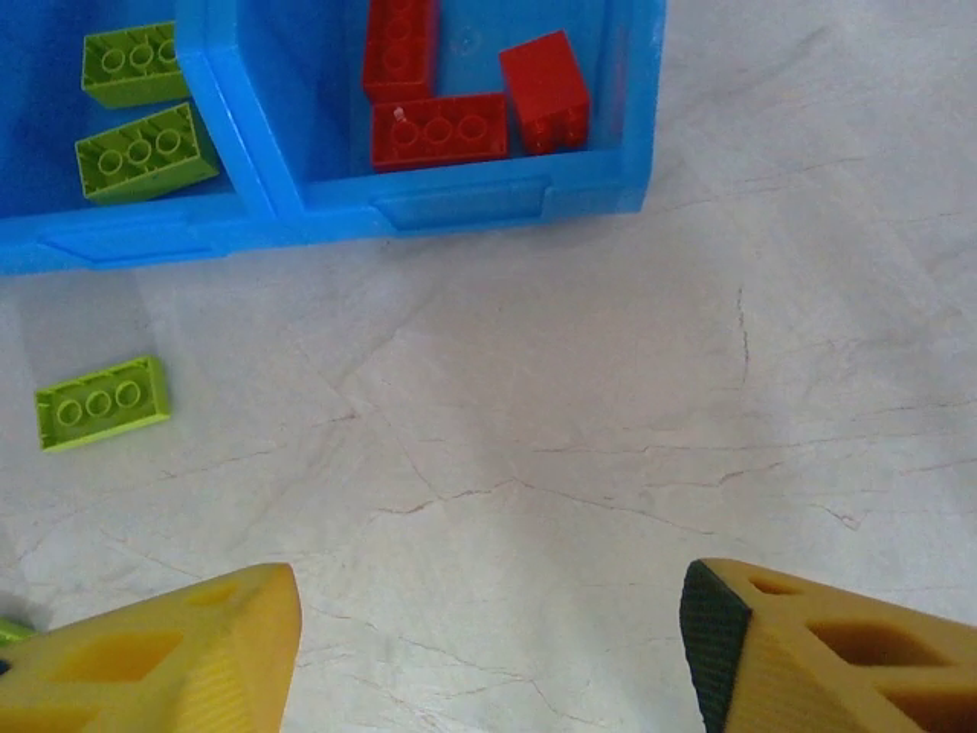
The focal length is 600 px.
Pulling a string tight with the red bricks near <438, 132> as the anchor and the loose green brick near <103, 402> as the far end, which way does it stretch in the image, left or right?
[A] left
[B] right
Answer:
[A] left
Copying the photo's arrangement of the loose green brick near <103, 402> and the red bricks near <438, 132> onto a shelf, which side would the red bricks near <438, 132> occupy, left or right?
[A] left
[B] right
Answer:
[B] right
If the photo is revealed on screen with an upward wipe, which of the loose green brick near <103, 402> or the red bricks near <438, 132> shows up first?
[A] the red bricks
[B] the loose green brick
Answer:
[B] the loose green brick
